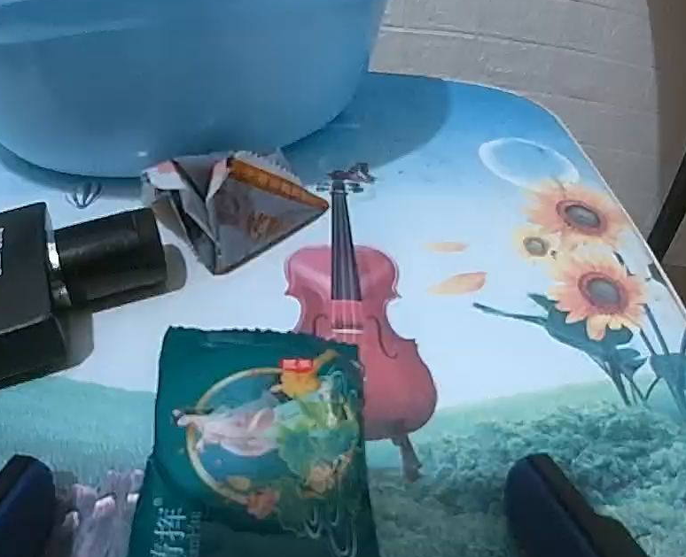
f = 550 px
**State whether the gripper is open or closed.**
The gripper is open.

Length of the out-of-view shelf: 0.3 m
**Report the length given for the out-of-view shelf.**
The shelf's length is given as 0.3 m.

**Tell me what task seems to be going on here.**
The gripper seems to be about to pick up the dark green packet, perhaps to put it in the basin.

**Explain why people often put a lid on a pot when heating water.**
A lid traps heat and steam, so the water boils faster and less energy is wasted.

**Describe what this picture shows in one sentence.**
A tabletop printed with a red violin, sunflowers and a grassy meadow holds a dark green packet, a pyramid-shaped packet, a black bottle-like object with a black cap and a blue basin, with two dark gripper tips at the lower edges.

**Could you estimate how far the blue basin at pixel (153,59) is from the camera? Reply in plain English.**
I'd say 15.2cm.

